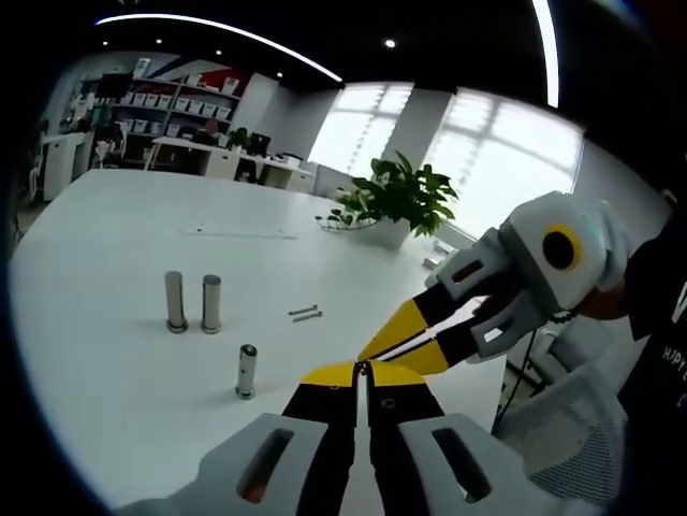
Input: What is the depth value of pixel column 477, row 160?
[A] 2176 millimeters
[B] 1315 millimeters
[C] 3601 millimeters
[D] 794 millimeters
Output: [A] 2176 millimeters
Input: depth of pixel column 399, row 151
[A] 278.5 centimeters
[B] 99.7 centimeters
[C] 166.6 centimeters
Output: [A] 278.5 centimeters
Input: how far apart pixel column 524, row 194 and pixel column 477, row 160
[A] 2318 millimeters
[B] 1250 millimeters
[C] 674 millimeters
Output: [C] 674 millimeters
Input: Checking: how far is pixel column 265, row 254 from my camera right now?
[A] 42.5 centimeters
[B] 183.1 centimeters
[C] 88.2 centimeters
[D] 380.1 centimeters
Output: [A] 42.5 centimeters
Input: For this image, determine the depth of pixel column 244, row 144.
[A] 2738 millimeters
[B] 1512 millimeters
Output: [A] 2738 millimeters
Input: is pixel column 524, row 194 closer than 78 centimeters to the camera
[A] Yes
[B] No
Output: [B] No
